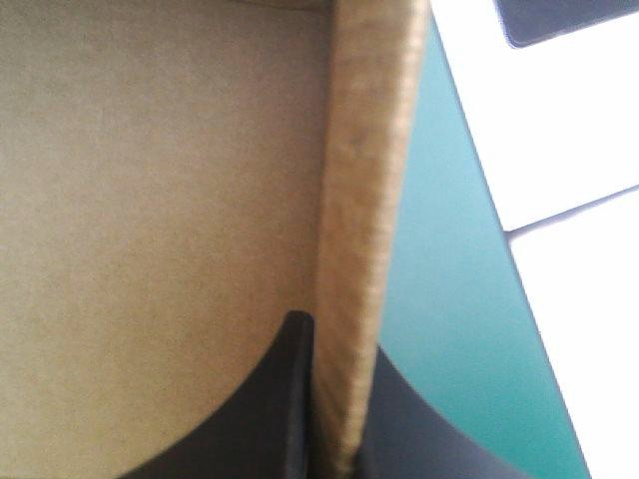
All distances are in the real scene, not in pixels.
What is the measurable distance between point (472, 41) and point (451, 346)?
0.473ft

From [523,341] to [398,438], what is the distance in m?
0.178

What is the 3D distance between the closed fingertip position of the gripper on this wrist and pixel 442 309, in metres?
0.111

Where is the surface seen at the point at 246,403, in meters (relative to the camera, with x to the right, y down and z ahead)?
(-0.011, 0.030, 0.079)

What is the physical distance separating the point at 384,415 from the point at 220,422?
0.081ft

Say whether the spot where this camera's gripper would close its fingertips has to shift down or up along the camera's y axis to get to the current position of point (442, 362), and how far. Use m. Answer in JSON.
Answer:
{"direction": "down", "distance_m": 0.032}

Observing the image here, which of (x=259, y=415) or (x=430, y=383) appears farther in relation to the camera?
(x=430, y=383)

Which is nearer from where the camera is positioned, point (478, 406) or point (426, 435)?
point (426, 435)

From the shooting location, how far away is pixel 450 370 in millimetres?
218

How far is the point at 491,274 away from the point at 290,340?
0.149 m

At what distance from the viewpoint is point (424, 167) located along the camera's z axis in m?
0.219

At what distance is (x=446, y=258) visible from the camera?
220 mm

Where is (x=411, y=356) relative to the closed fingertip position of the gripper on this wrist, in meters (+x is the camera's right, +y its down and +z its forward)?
(0.039, 0.029, 0.093)

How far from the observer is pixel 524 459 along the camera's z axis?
0.223 meters

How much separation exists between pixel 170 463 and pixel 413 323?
167mm

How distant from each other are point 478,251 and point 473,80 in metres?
0.083

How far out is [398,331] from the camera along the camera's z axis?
214 millimetres

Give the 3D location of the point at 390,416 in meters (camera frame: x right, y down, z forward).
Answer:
(0.011, 0.031, 0.076)

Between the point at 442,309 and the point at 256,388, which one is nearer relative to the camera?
the point at 256,388

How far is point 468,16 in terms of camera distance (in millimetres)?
238

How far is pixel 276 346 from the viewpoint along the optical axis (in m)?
0.098

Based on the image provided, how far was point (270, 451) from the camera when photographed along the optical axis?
2.54 inches

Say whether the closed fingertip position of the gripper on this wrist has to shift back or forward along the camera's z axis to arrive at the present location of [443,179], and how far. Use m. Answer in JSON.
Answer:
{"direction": "forward", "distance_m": 0.099}

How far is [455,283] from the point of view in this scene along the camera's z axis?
0.220 metres

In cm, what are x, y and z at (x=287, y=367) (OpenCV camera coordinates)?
(-0.6, 2.8, 9.0)
